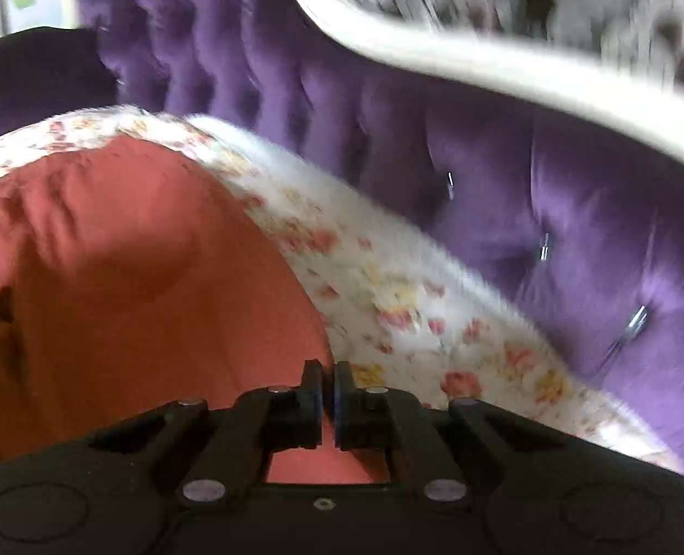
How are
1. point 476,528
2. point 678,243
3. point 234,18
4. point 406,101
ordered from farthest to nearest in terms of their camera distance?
point 234,18
point 406,101
point 678,243
point 476,528

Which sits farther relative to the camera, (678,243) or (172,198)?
(172,198)

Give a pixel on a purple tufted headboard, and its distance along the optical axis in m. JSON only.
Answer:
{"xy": [569, 225], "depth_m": 0.241}

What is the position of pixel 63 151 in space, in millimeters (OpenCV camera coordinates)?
(-343, -157, 402)

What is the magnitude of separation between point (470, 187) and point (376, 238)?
8.4 centimetres

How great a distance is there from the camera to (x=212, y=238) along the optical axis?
0.294 metres

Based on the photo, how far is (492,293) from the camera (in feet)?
0.947

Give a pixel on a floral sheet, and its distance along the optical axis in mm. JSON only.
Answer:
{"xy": [377, 279], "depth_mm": 288}

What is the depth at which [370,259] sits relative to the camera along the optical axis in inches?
11.93

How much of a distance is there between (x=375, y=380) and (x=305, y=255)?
0.374 ft

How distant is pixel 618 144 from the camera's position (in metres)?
0.212

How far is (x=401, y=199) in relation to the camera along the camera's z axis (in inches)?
13.96

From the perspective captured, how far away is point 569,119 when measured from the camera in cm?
23.6

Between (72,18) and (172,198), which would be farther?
(72,18)

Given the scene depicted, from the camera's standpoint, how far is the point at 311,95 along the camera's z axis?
0.416 meters

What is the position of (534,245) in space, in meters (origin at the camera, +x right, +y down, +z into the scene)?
(0.135, -0.023, 0.264)

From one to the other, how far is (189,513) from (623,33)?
34.4cm

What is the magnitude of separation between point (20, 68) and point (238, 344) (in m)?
0.657

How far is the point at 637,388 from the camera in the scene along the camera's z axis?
0.219 metres
